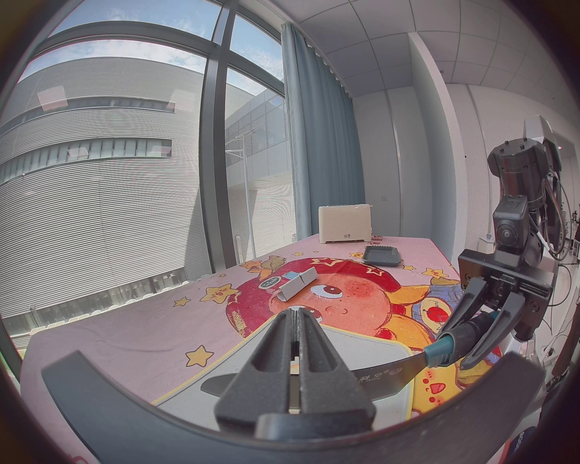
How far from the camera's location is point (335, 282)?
1.065ft

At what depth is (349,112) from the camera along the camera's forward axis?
6.717 feet

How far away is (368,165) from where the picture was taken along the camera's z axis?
239.7 centimetres

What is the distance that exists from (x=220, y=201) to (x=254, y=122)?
672mm

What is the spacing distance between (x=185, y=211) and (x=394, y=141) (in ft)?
9.566

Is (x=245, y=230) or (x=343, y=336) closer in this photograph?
(x=343, y=336)

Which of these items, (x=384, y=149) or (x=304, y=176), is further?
(x=384, y=149)

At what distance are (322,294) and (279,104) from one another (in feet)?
4.777

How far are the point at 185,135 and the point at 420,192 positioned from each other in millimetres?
2898

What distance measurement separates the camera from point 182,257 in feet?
2.264

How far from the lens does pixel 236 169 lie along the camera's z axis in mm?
883

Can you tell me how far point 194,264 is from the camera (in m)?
0.739

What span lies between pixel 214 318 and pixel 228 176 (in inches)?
31.57

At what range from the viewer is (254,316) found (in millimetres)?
232

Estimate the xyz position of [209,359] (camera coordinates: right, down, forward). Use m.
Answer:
(-0.096, 0.153, 0.142)

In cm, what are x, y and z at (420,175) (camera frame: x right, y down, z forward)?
(200.9, -87.1, 193.9)

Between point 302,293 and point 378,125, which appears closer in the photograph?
point 302,293

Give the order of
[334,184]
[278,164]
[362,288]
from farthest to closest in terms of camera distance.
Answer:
[334,184]
[278,164]
[362,288]

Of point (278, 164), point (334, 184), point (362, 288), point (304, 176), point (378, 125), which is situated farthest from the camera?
point (378, 125)

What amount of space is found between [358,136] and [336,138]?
123.3cm

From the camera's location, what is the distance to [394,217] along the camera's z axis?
7.623 ft

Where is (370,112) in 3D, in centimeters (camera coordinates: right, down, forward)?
(137.7, -203.3, 213.3)

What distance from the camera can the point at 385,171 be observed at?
7.390ft
